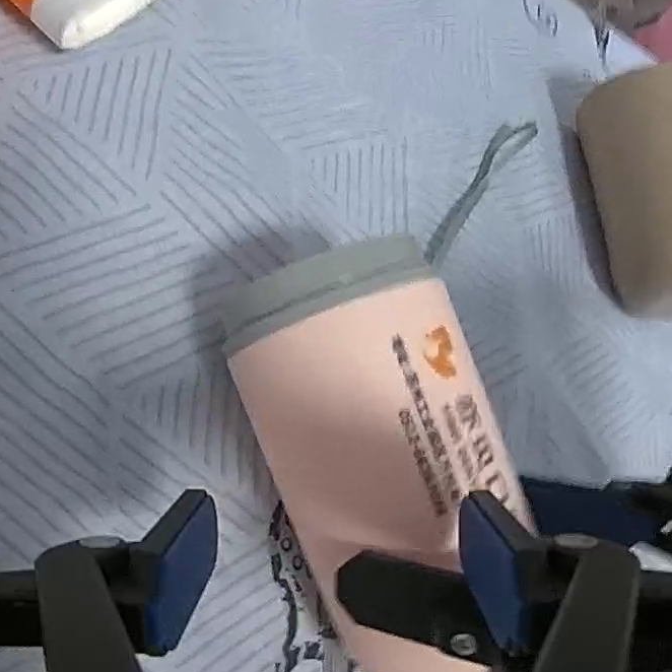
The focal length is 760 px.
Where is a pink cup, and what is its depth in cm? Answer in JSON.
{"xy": [348, 356], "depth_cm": 17.9}
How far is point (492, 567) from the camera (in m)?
0.117
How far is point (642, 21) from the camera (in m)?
1.014
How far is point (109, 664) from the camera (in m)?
0.071
